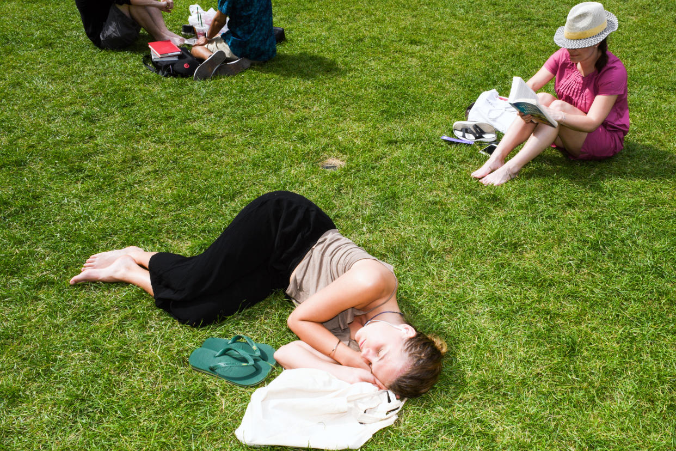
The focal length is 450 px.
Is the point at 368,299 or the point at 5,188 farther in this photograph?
the point at 5,188

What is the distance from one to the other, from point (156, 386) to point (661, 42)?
9213 millimetres

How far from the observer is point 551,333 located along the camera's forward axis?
9.66 ft

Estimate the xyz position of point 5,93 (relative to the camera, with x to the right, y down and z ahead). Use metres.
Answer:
(-3.94, -1.56, 5.35)

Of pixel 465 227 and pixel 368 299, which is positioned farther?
pixel 465 227

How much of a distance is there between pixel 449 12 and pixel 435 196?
6.22 metres

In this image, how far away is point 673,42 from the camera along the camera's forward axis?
304 inches

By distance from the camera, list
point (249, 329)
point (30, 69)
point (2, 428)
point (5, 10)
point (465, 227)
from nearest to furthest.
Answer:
point (2, 428), point (249, 329), point (465, 227), point (30, 69), point (5, 10)

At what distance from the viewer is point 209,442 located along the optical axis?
235 cm

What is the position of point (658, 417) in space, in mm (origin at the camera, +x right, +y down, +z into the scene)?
(1766, 1058, 2488)

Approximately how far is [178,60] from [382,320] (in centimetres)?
483

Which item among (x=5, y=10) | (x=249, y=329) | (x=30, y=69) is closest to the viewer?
(x=249, y=329)

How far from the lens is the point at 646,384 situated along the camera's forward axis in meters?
2.65

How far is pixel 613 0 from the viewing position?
32.3 ft

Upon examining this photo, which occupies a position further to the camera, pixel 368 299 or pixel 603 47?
pixel 603 47

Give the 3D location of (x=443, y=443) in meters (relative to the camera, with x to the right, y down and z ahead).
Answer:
(0.56, 1.15, 2.39)

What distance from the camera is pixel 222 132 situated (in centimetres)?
487

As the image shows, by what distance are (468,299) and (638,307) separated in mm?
1155

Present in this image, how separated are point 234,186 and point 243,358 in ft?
6.06

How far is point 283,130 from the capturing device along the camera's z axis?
195 inches

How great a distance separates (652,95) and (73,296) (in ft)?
22.7

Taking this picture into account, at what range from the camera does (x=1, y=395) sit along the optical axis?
8.04 ft

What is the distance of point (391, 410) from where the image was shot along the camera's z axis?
2.47 m
